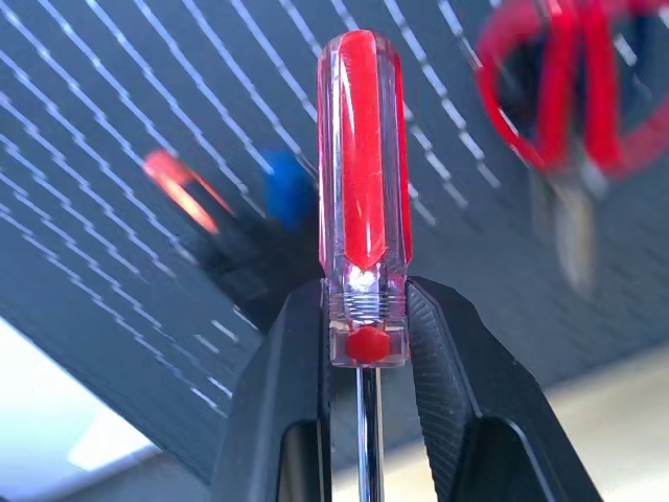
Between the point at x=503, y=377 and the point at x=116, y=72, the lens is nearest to the point at x=503, y=377.
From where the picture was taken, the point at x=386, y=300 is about 0.10 m away.
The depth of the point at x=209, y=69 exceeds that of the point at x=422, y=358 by 0.15 m.
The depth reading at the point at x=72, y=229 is 0.29 m.
